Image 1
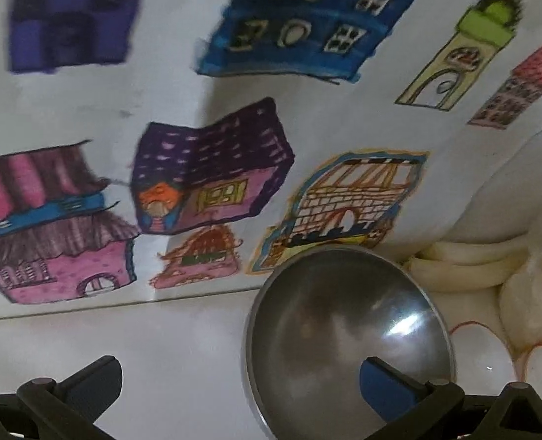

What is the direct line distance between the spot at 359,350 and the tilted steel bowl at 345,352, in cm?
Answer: 1.0 cm
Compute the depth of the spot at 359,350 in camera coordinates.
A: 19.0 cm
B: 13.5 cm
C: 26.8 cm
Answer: A
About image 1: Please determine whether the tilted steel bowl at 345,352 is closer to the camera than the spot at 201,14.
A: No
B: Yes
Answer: A
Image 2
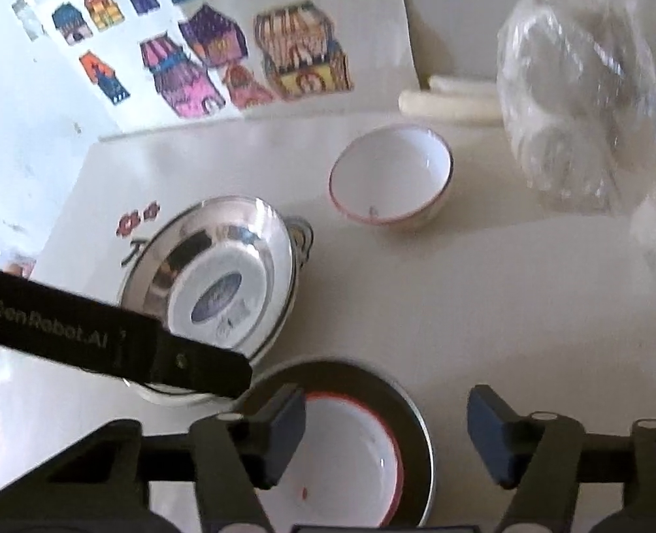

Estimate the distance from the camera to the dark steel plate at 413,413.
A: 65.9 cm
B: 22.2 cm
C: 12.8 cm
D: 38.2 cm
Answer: B
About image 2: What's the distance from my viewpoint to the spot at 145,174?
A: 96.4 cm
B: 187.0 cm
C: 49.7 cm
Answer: C
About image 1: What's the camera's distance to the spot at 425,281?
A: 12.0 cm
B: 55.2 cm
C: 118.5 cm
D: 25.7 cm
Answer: D
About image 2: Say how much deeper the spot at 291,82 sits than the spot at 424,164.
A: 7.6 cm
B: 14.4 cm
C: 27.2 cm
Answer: A
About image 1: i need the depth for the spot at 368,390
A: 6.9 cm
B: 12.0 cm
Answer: B
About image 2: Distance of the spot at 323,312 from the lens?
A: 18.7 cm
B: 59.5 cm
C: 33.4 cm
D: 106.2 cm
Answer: C
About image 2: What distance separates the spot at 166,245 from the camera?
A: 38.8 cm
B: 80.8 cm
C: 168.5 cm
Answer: A
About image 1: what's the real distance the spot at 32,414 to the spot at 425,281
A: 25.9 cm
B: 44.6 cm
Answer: A
